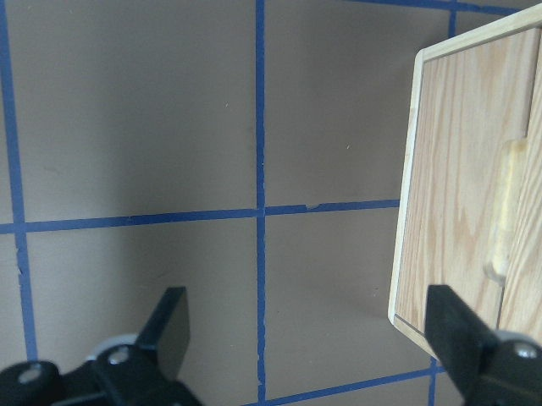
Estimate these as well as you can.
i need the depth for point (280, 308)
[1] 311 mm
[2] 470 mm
[2]
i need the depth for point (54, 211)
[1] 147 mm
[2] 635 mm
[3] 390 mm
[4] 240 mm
[3]
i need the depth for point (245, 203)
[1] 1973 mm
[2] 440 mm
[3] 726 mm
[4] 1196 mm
[2]
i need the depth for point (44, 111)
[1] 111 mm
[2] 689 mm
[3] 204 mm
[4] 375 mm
[4]
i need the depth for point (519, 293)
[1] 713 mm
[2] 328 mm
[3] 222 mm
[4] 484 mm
[2]
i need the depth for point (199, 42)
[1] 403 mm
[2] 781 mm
[1]
